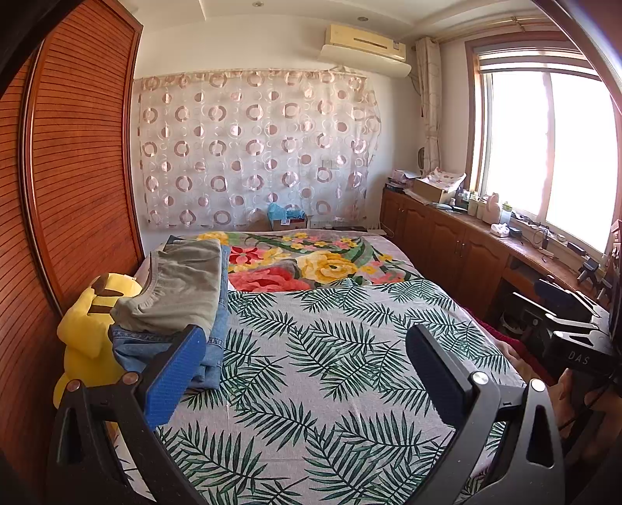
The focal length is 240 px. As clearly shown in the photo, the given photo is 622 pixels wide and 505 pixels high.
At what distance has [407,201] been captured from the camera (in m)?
1.845

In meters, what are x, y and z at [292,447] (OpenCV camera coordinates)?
(-0.014, 0.217, 0.220)

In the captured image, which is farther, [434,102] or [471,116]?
[434,102]

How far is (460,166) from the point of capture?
1.603 m

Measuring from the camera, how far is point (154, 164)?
1.639 m

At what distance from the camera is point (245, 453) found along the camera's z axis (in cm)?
20.7

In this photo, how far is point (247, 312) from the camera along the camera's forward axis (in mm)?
439

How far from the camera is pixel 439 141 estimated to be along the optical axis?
171.1cm

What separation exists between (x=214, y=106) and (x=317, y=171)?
3.470ft

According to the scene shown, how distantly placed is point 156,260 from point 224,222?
5.654ft

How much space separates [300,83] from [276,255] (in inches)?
60.13

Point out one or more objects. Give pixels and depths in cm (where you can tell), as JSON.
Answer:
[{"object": "wooden wardrobe", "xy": [70, 175]}, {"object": "yellow plush toy", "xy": [86, 338]}, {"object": "floral blanket", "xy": [311, 264], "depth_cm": 110.7}, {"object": "palm-leaf bedspread", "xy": [330, 368], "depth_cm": 33.3}]

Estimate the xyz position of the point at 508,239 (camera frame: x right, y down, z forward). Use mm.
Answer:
(1229, -134, 1064)

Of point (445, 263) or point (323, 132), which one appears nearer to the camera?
point (445, 263)

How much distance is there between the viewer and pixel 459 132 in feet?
4.955

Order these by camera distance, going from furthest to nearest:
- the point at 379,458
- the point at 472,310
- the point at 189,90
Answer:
1. the point at 189,90
2. the point at 472,310
3. the point at 379,458

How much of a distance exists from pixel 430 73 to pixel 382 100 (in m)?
0.561

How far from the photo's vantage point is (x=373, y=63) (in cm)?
149.8
